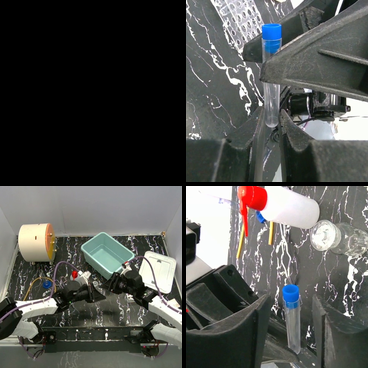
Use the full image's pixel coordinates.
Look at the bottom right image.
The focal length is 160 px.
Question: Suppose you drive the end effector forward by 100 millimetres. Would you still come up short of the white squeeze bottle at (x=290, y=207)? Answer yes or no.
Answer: Yes.

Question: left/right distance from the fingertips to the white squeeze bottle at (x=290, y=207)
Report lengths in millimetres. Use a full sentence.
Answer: The left/right gap between the gripper fingers and the white squeeze bottle at (x=290, y=207) measures 5 millimetres to the left.

